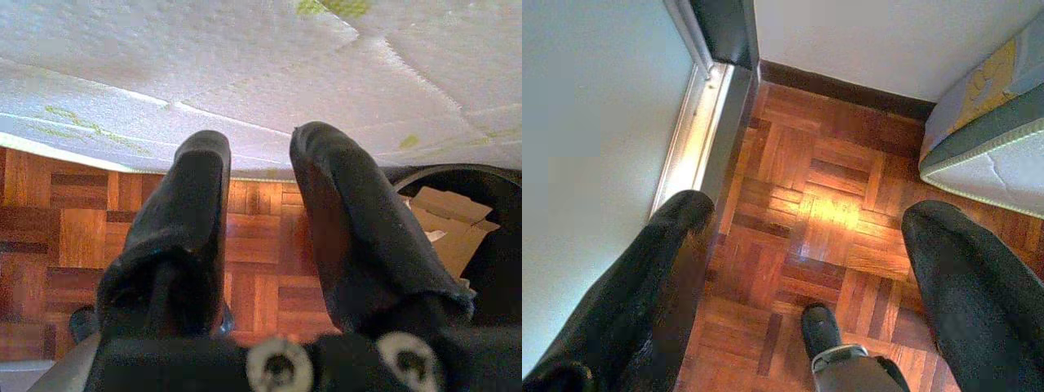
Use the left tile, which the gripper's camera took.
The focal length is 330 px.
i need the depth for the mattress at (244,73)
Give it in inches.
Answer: ~5.7 in
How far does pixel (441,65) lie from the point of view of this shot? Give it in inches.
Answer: ~5.3 in
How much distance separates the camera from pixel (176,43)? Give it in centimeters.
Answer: ~12.0 cm
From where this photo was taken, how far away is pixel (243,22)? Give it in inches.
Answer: ~4.1 in
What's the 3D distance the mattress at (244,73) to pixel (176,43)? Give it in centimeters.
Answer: ~3.5 cm
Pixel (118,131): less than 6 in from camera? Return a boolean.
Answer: False
